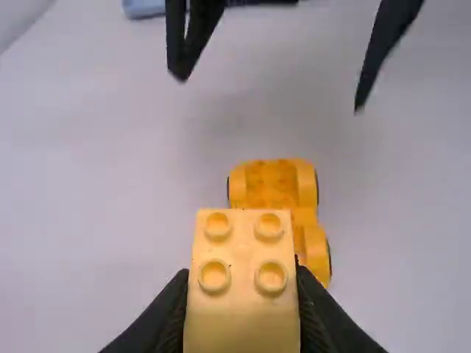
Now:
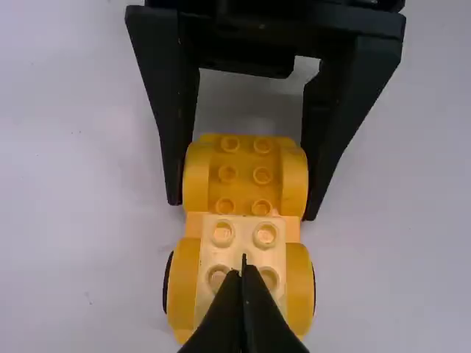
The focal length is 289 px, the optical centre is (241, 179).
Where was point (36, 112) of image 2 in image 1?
[131, 178]
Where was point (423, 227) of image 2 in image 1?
[435, 221]
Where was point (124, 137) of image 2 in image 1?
[193, 186]
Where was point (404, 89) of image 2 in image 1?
[399, 122]
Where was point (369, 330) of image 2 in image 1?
[404, 305]
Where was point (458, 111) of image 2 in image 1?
[448, 131]
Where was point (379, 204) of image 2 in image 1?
[394, 208]
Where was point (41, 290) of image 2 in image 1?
[147, 296]
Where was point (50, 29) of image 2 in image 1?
[135, 125]
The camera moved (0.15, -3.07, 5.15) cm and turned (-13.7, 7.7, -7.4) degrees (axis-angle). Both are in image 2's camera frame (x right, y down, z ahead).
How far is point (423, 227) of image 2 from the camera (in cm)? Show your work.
In image 1: (435, 221)
Lens distortion: small
With the camera's turn undone = (435, 221) rotated by (13.7, -7.7, 7.4) degrees = (379, 171)
Parallax in y = 171 - 227 = -56 px
Pixels from centre = 171 - 179 = -8 px
Depth = (focal length * move down - pixels from centre * move ahead) / parallax = (289 * (-3.07) - (-8) * 5.15) / (-56) = (-887.23 - (-41.2)) / (-56) = -846.03 / (-56) = 15.1 cm
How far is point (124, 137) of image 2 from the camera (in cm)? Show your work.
In image 1: (193, 186)
Lens distortion: small
With the camera's turn undone = (193, 186) rotated by (13.7, -7.7, 7.4) degrees = (154, 106)
Parallax in y = 106 - 137 = -31 px
Pixels from centre = 106 - 179 = -73 px
Depth = (focal length * move down - pixels from centre * move ahead) / parallax = (289 * (-3.07) - (-73) * 5.15) / (-31) = (-887.23 - (-375.95)) / (-31) = -511.28 / (-31) = 16.5 cm
